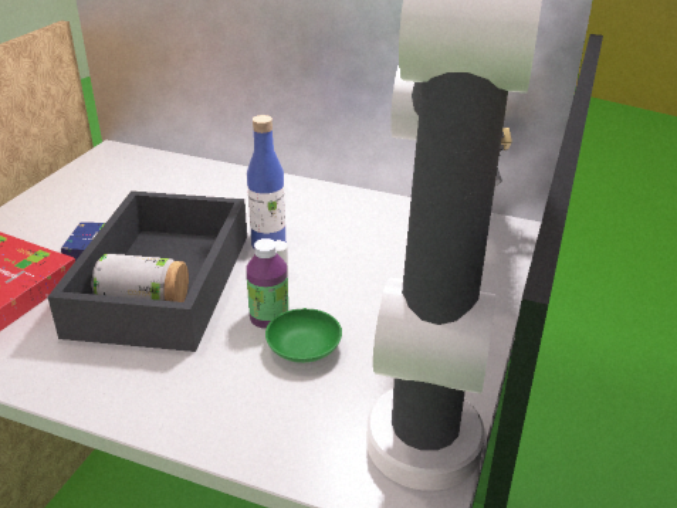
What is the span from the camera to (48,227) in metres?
1.25

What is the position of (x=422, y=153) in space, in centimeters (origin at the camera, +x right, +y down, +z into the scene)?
(7.9, -9.4, 65.7)

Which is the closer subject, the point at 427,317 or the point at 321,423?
the point at 427,317

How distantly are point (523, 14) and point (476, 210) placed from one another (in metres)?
0.18

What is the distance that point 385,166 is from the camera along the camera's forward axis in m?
1.33

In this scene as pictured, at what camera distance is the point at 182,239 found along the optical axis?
47.95 inches

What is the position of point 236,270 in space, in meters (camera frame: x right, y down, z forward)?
(-0.166, 0.026, 1.148)

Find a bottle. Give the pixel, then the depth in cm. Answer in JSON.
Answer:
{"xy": [266, 186], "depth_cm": 111.7}

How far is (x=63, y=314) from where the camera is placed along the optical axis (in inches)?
38.54

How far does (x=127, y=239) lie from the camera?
1.18m

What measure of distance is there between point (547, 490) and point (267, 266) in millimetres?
1160

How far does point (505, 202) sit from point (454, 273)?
0.64 m

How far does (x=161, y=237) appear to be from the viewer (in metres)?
1.22

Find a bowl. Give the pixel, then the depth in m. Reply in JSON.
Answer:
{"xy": [304, 335], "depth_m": 1.010}

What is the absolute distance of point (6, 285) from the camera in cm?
104.9

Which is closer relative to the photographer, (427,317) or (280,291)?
(427,317)

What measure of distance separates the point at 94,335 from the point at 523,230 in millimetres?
737

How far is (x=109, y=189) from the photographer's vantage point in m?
1.37
